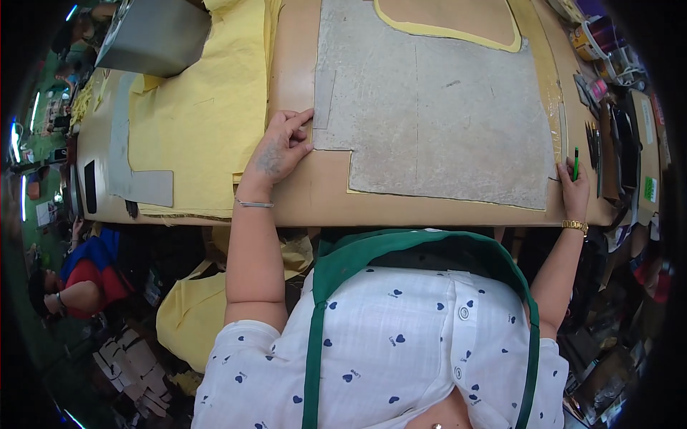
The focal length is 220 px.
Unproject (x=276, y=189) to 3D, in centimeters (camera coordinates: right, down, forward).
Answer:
(-10.3, -4.8, 34.1)

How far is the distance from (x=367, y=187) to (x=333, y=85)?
16.2cm

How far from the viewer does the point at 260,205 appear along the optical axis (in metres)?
0.264

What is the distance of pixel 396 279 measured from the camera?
0.187 meters

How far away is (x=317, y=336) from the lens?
15.0 centimetres

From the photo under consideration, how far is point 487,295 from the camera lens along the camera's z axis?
0.535 feet

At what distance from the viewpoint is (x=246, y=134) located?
0.301 m

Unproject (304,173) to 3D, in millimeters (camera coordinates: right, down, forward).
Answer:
(-55, -69, 327)

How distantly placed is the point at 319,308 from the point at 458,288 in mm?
124

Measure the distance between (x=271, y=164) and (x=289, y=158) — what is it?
0.028 meters

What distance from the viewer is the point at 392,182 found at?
0.303 metres

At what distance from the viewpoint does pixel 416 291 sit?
17.6 cm

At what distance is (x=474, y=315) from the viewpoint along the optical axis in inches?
5.91

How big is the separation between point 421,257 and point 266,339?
0.631 ft

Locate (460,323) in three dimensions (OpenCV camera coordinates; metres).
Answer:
(0.096, 0.084, 0.145)

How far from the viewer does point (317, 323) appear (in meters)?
0.160
